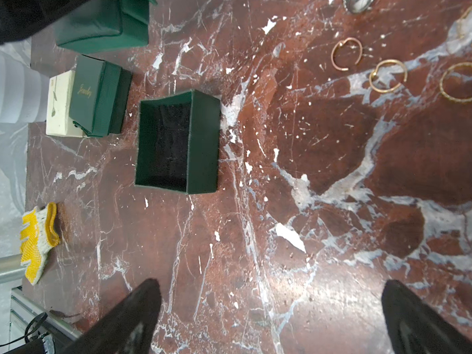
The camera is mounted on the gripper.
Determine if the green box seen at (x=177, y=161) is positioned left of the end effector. yes
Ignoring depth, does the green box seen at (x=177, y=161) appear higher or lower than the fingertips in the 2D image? higher
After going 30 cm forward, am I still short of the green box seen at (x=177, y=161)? no
